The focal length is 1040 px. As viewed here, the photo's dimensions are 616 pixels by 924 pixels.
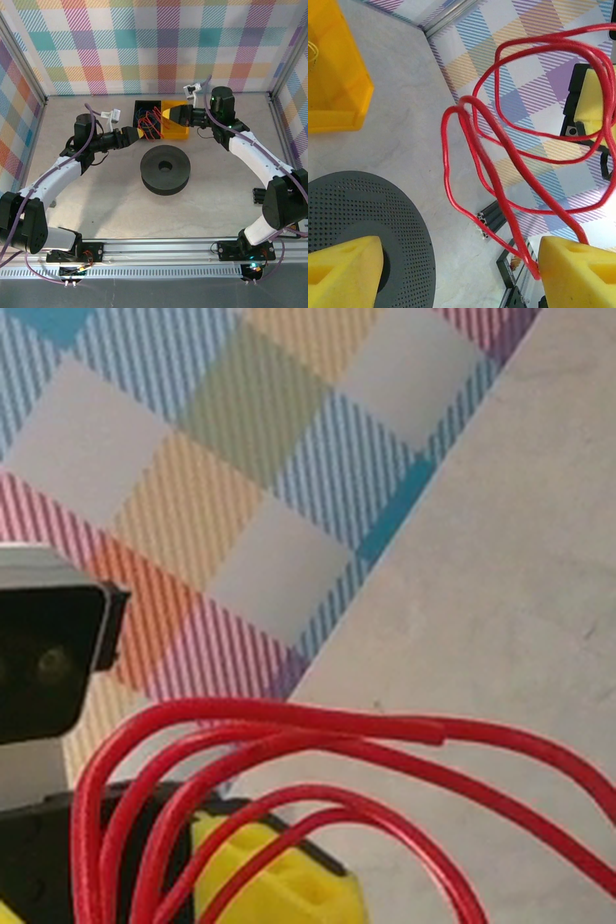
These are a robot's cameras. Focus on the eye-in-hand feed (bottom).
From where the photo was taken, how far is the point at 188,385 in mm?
723

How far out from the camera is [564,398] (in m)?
0.67

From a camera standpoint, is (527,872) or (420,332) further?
(420,332)

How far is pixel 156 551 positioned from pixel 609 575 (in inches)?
12.51

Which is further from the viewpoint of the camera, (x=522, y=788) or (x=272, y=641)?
(x=272, y=641)

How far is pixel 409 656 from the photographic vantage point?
65.5 centimetres

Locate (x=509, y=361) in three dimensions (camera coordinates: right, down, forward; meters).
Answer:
(0.134, -0.172, 0.746)

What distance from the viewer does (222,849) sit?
245 mm

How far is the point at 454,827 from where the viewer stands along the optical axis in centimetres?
54.7

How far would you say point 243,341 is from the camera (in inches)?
28.81

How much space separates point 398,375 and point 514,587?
241 mm

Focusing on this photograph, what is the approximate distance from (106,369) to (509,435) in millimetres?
267

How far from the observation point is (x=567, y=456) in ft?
2.09

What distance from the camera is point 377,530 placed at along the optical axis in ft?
2.65

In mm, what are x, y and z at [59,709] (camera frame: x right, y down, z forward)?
(-61, 23, 248)

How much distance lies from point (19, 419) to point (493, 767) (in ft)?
1.24

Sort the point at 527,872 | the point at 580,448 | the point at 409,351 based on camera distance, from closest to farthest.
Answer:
the point at 527,872
the point at 580,448
the point at 409,351

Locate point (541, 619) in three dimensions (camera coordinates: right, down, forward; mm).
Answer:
(122, 3, 581)

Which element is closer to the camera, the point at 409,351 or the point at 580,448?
the point at 580,448

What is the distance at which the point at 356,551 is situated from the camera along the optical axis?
80.6 centimetres

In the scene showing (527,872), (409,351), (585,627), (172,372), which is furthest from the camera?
(409,351)

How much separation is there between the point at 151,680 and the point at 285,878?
1.750 feet
